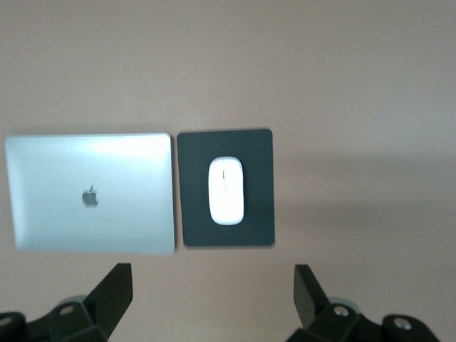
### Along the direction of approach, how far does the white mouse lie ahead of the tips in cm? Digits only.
29.5

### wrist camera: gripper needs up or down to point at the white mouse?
up

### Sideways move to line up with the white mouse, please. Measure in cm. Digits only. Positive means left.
-0.2

